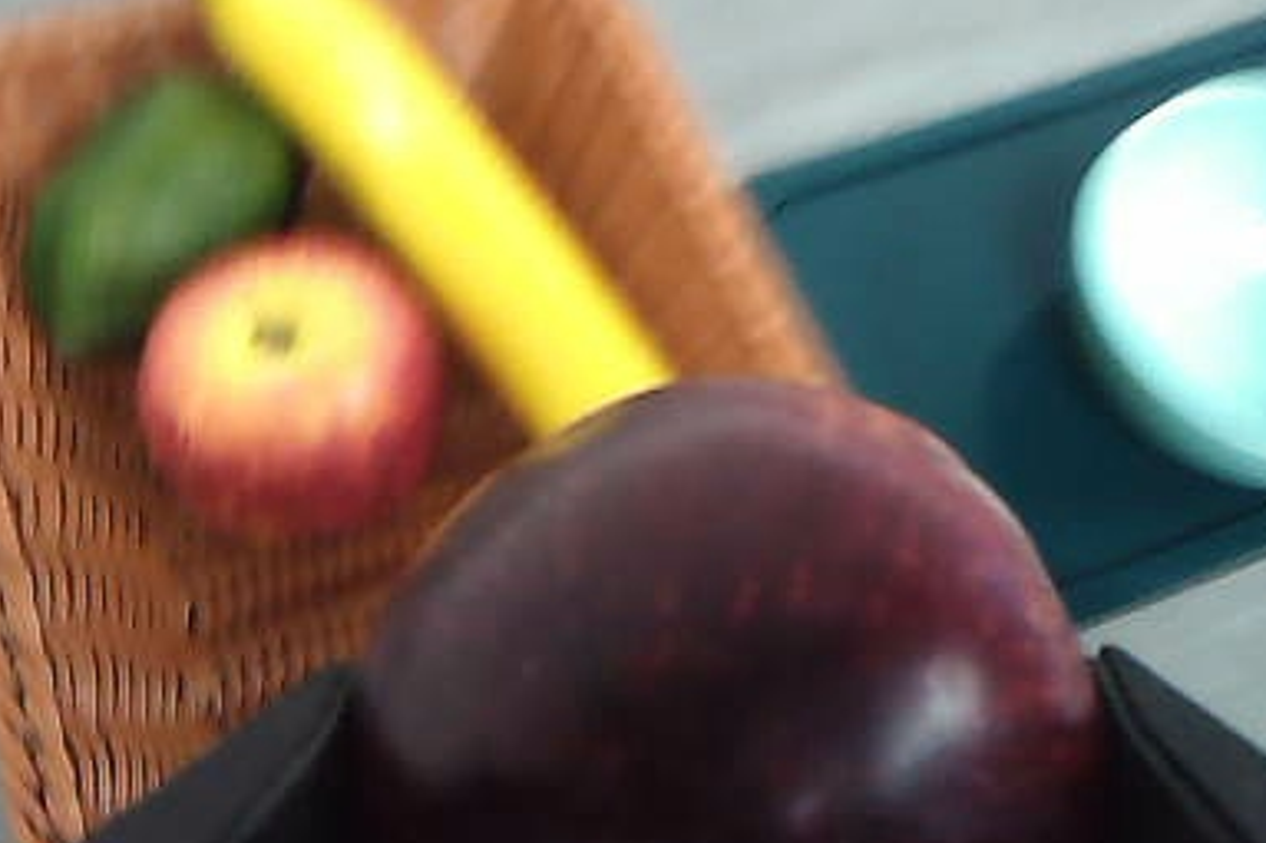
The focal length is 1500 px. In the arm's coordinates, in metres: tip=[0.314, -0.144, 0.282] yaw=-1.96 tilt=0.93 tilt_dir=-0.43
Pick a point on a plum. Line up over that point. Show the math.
Plum: pixel (738, 752)
Going straight down, the gripper lands at: (744, 700)
Gap right in the image ≈ -0.002 m
Gap up in the image ≈ -0.012 m
Image right, in the arm's axes = (cos(yaw), sin(yaw)) = (cos(-1.96), sin(-1.96)) = (-0.379, -0.925)
Image up, in the arm's axes = (-sin(yaw), cos(yaw)) = (0.925, -0.379)
Move = gap right * image right + gap up * image up = -0.002 * (-0.379, -0.925) + (-0.012) * (0.925, -0.379) = (-0.010, 0.006) m
Goal = tip + move = (0.314, -0.144) + (-0.010, 0.006) = (0.304, -0.138) m
Distance to move = sqrt((-0.010)^2 + 0.006^2) = 0.012 m
Lined up before the move (within 0.02 m)? 0.012 < 0.02, so yes
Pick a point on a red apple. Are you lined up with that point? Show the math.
Red apple: pixel (285, 381)
Going straight down, the gripper lands at: (744, 700)
Gap right in the image ≈ -0.091 m
Gap up in the image ≈ 0.131 m
Image right, in the arm's axes = (cos(yaw), sin(yaw)) = (cos(-1.96), sin(-1.96)) = (-0.379, -0.925)
Image up, in the arm's axes = (-sin(yaw), cos(yaw)) = (0.925, -0.379)
Move = gap right * image right + gap up * image up = -0.091 * (-0.379, -0.925) + 0.131 * (0.925, -0.379) = (0.156, 0.035) m
Goal = tip + move = (0.314, -0.144) + (0.156, 0.035) = (0.470, -0.109) m
Distance to move = sqrt(0.156^2 + 0.035^2) = 0.160 m
Lined up (within 0.02 m)? 0.160 >= 0.02, so no
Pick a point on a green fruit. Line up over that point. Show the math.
Green fruit: pixel (157, 193)
Going straight down, the gripper lands at: (744, 700)
Gap right in the image ≈ -0.132 m
Gap up in the image ≈ 0.189 m
Image right, in the arm's axes = (cos(yaw), sin(yaw)) = (cos(-1.96), sin(-1.96)) = (-0.379, -0.925)
Image up, in the arm's axes = (-sin(yaw), cos(yaw)) = (0.925, -0.379)
Move = gap right * image right + gap up * image up = -0.132 * (-0.379, -0.925) + 0.189 * (0.925, -0.379) = (0.225, 0.050) m
Goal = tip + move = (0.314, -0.144) + (0.225, 0.050) = (0.539, -0.094) m
Distance to move = sqrt(0.225^2 + 0.050^2) = 0.230 m
Lined up before the move (within 0.02 m)? 0.230 >= 0.02, so no
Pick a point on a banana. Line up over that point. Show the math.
Banana: pixel (428, 176)
Going straight down, the gripper lands at: (744, 700)
Gap right in the image ≈ -0.068 m
Gap up in the image ≈ 0.201 m
Image right, in the arm's axes = (cos(yaw), sin(yaw)) = (cos(-1.96), sin(-1.96)) = (-0.379, -0.925)
Image up, in the arm's axes = (-sin(yaw), cos(yaw)) = (0.925, -0.379)
Move = gap right * image right + gap up * image up = -0.068 * (-0.379, -0.925) + 0.201 * (0.925, -0.379) = (0.212, -0.013) m
Goal = tip + move = (0.314, -0.144) + (0.212, -0.013) = (0.526, -0.157) m
Distance to move = sqrt(0.212^2 + (-0.013)^2) = 0.212 m
Lined up before the move (within 0.02 m)? 0.212 >= 0.02, so no
